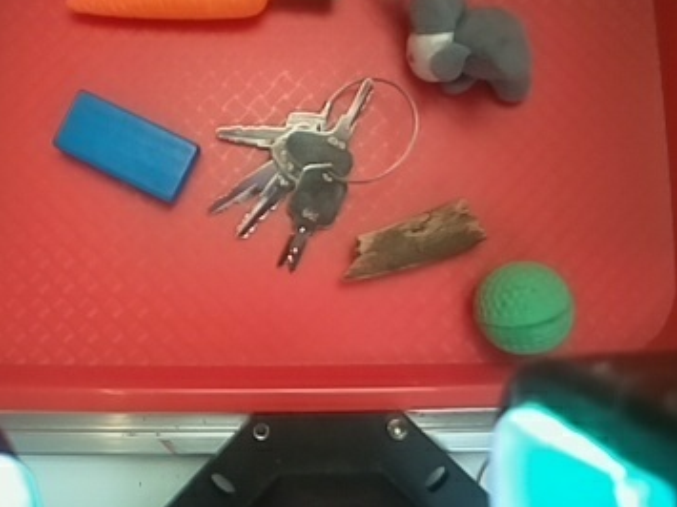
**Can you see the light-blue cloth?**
No

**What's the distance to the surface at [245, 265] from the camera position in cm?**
Approximately 29.0 cm

